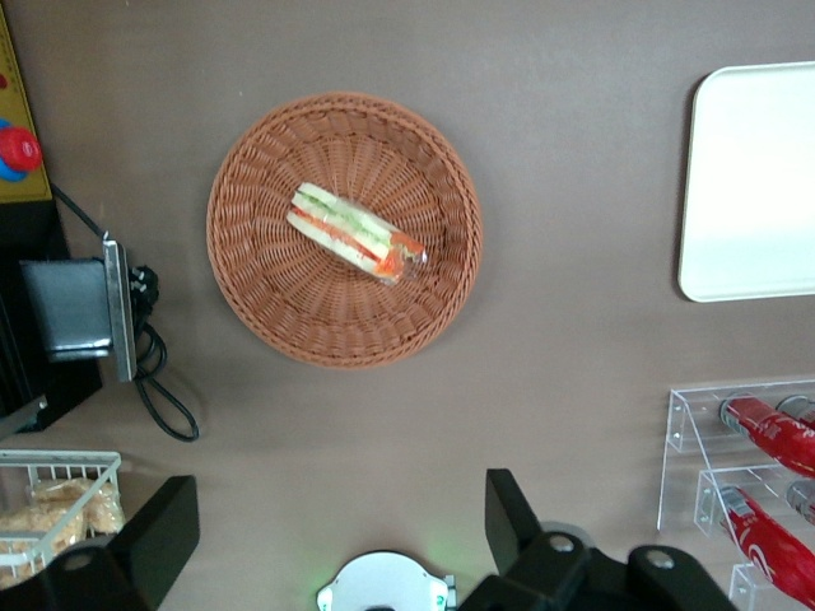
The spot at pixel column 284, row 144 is 2.2cm above the table.
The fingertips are 44.2cm off the table.
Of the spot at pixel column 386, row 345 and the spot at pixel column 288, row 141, the spot at pixel column 386, row 345 is higher.
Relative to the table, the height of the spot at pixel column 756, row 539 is 15.3cm.
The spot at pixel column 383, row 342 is 4.0cm above the table.
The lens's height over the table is 58.5cm.
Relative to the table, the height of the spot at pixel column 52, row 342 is 7.0cm.
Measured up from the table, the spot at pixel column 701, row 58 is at 0.0cm.
